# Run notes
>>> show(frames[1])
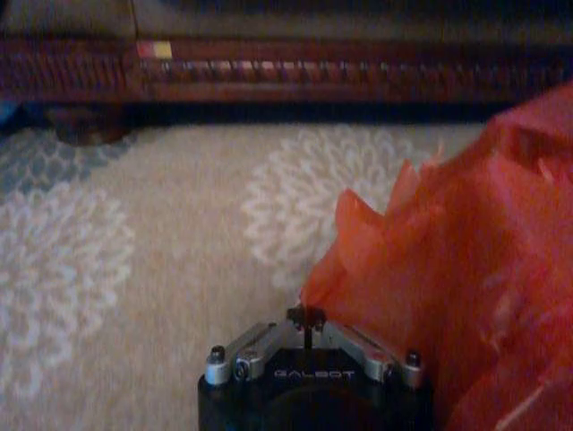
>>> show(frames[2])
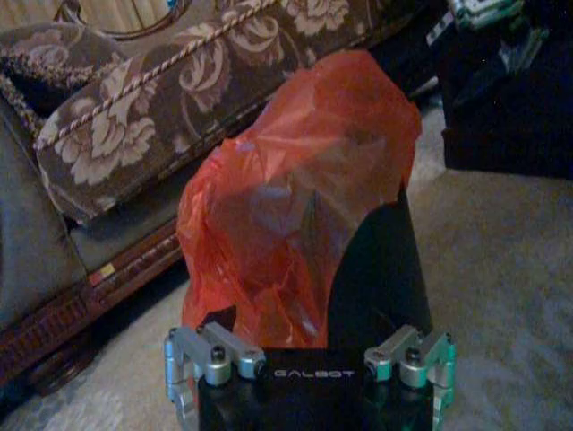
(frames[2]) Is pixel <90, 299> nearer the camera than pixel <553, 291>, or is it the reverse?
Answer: Pixel <553, 291>.
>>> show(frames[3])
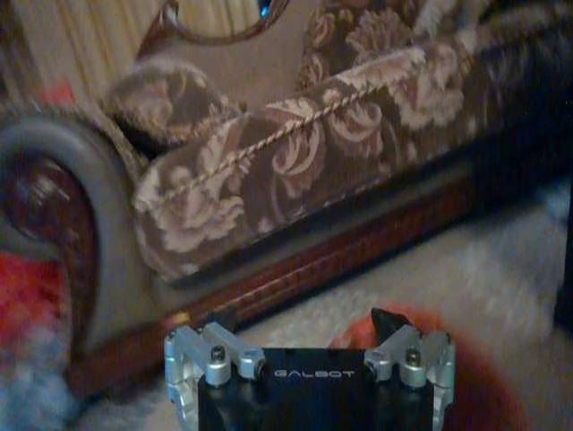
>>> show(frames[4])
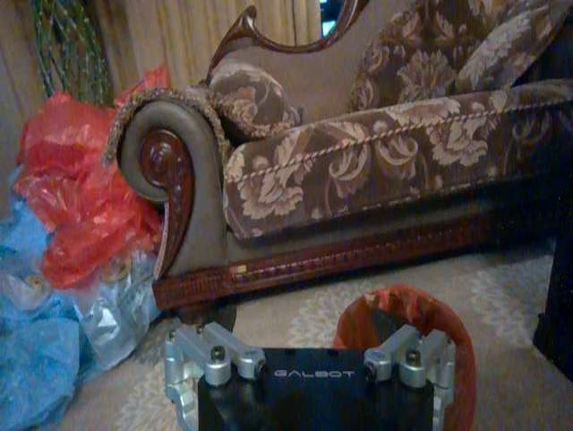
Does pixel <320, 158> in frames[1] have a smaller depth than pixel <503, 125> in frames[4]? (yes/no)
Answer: Yes.
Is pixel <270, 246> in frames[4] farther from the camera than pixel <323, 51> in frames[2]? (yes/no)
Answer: Yes.
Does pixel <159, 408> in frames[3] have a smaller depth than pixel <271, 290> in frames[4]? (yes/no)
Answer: Yes.
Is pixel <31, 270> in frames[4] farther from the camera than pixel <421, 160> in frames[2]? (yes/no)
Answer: Yes.
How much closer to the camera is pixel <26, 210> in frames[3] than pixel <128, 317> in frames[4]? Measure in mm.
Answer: 333 millimeters.
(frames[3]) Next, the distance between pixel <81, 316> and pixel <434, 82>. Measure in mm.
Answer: ~986 millimeters.
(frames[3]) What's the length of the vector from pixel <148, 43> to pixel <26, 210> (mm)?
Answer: ~1038 millimeters.
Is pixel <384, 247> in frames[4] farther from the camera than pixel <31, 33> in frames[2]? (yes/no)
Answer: Yes.
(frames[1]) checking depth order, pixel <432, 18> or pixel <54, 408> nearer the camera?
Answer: Pixel <54, 408>.
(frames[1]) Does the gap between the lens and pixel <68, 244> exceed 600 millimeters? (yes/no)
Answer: No.
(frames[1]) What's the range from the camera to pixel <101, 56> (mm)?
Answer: ~503 millimeters.
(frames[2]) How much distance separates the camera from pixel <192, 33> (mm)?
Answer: ~730 millimeters.
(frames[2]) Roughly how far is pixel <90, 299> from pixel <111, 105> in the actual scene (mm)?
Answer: ~364 millimeters.
